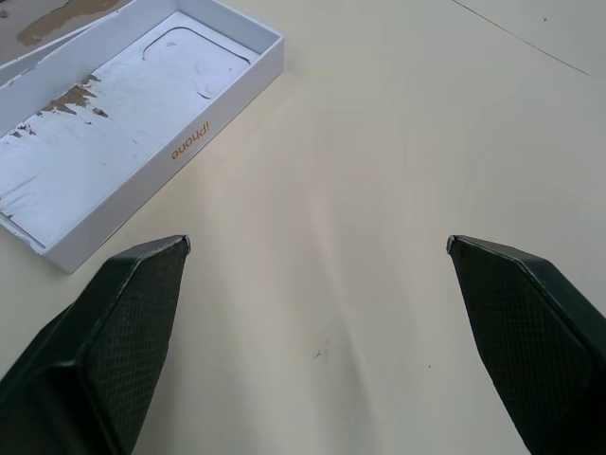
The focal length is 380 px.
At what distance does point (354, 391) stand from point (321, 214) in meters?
0.09

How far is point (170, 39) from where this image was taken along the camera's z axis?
0.841 feet

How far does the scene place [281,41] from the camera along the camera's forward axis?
22.8 cm

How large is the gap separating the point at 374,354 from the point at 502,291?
0.10 metres

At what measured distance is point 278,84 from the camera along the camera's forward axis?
24.4cm

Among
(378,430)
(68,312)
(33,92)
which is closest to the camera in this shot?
(68,312)

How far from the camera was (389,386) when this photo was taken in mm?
160

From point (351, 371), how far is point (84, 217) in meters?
0.14

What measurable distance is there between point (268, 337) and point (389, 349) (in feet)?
0.18

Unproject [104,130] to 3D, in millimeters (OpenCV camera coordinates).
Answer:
(-114, -57, 219)

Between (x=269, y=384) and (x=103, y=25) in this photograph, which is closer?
(x=269, y=384)

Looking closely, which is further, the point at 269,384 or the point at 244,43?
the point at 244,43

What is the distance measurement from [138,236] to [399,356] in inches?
5.49

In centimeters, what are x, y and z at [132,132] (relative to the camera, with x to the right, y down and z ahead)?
(-9.8, -5.6, 22.0)

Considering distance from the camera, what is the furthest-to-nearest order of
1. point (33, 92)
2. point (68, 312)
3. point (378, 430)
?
point (33, 92) > point (378, 430) > point (68, 312)

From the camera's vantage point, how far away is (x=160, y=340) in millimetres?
80

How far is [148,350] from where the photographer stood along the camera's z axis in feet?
0.24

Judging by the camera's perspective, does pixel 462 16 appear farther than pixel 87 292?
Yes

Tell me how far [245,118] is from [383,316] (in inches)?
5.60

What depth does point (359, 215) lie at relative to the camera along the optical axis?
0.659 ft

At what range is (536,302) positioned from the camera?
0.215 feet

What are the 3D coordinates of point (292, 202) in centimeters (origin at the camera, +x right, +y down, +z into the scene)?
(-0.3, -1.4, 20.4)

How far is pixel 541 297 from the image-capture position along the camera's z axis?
0.06m
